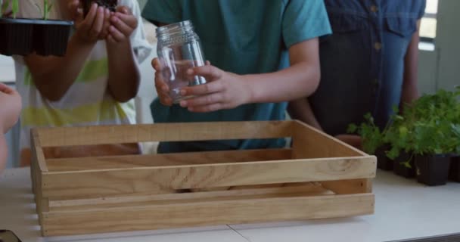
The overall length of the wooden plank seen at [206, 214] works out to 48 centimeters.
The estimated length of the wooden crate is 51 centimeters.
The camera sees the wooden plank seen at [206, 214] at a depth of 134 centimeters.
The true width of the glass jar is 7 centimeters.
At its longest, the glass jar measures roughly 12 centimeters.
